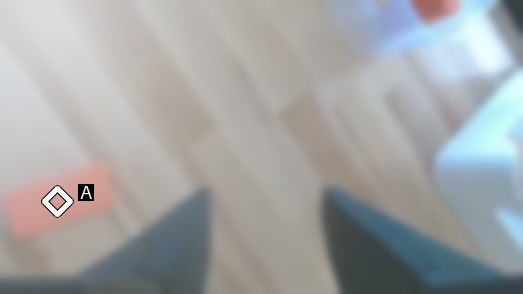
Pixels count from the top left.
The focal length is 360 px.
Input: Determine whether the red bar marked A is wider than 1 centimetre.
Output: Yes.
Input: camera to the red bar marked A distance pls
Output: 22.3 centimetres.
